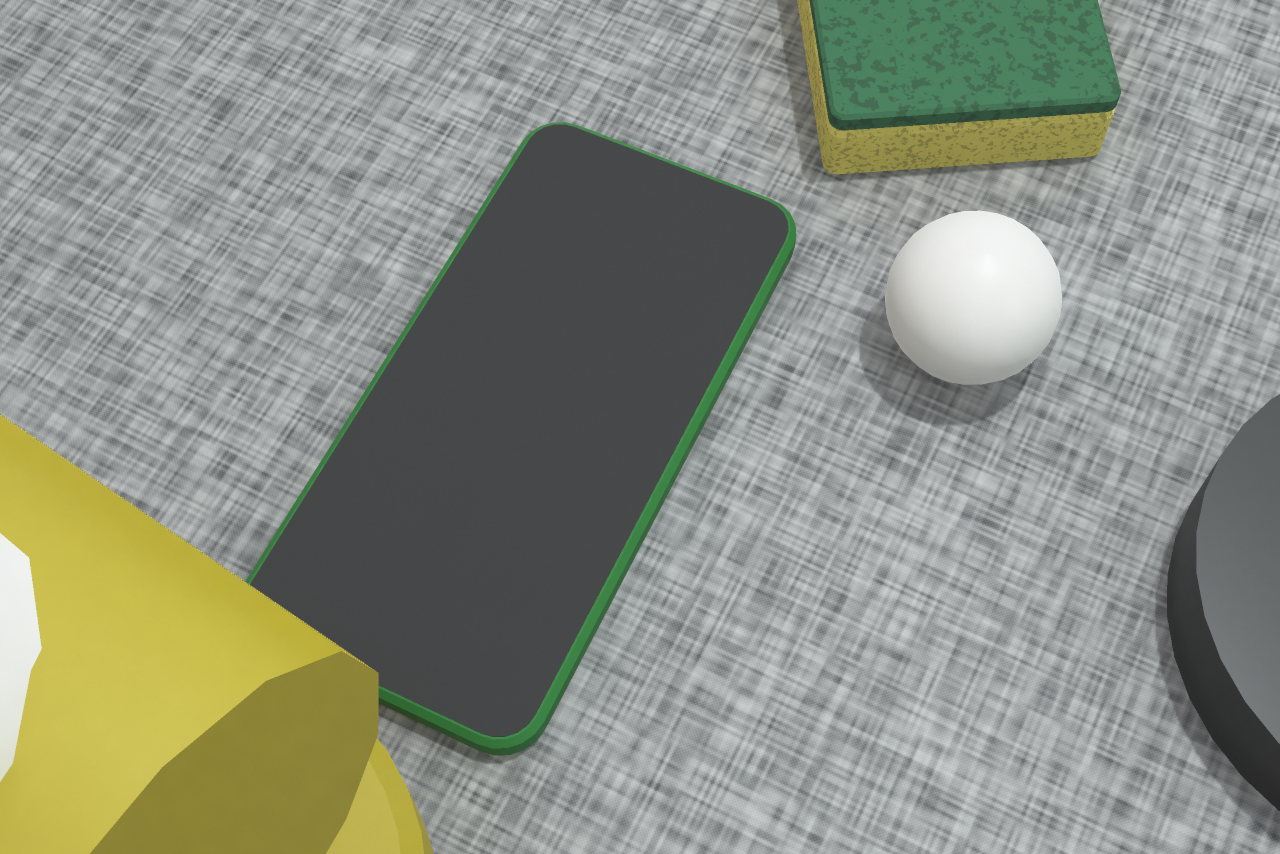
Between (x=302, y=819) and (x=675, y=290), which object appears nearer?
(x=302, y=819)

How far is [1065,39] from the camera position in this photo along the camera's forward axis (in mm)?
425

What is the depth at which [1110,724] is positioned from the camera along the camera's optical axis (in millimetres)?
370

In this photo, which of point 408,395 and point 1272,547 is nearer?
point 1272,547

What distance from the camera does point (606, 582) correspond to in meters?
0.38

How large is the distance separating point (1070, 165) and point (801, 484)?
0.376 ft

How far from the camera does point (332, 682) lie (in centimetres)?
22.2

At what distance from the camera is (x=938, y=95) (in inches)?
16.44

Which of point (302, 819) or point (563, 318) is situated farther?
point (563, 318)

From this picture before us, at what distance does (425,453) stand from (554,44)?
0.421 ft

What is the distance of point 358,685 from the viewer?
0.23 m

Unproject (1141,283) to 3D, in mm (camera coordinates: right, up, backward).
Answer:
(122, 35, -421)

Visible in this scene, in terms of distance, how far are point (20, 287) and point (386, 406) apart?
0.334 feet

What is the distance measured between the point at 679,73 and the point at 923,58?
6.6 cm

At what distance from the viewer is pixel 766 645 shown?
37.9 cm

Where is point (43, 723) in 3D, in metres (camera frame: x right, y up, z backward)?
(-0.067, -0.033, -0.193)

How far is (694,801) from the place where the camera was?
363 mm
